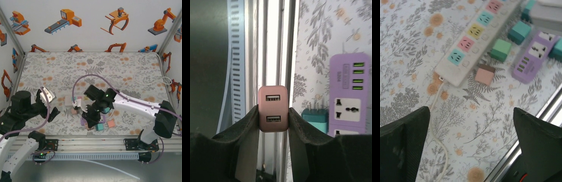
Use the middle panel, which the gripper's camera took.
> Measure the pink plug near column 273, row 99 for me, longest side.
38 mm.
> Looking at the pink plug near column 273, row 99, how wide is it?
25 mm.
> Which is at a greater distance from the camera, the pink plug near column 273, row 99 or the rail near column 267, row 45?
The rail.
